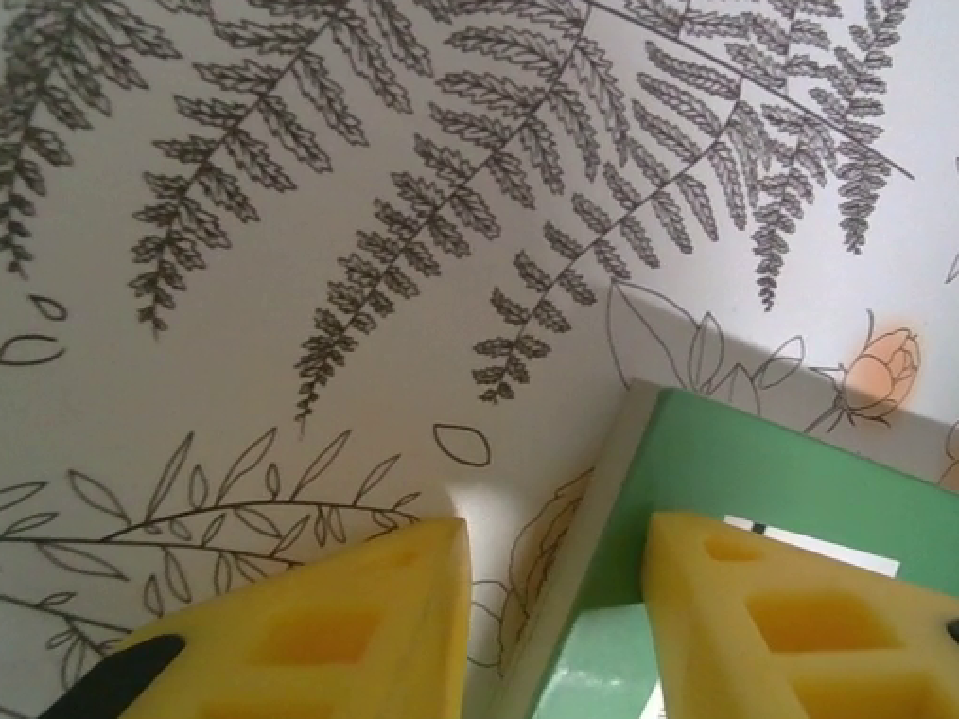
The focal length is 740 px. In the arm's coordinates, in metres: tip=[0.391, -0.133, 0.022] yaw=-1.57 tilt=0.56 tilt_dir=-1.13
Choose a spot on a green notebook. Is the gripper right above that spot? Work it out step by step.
Green notebook: at (683, 453)
Going straight down, the gripper lands at: (563, 549)
Offset right in the picture: about 0.015 m
Offset up in the picture: about 0.012 m
Picture right, in the arm's axes = (cos(yaw), sin(yaw)) = (cos(-1.57), sin(-1.57)) = (0.001, -1.000)
Picture up, in the arm's axes = (-sin(yaw), cos(yaw)) = (1.000, 0.001)
Move = offset right * picture right + offset up * picture up = 0.015 * (0.001, -1.000) + 0.012 * (1.000, 0.001) = (0.012, -0.015) m
Goal = tip + move = (0.391, -0.133) + (0.012, -0.015) = (0.403, -0.148) m
Length of the move = sqrt(0.012^2 + (-0.015)^2) = 0.019 m
Lined up (within 0.02 m)? 0.019 < 0.02, so yes
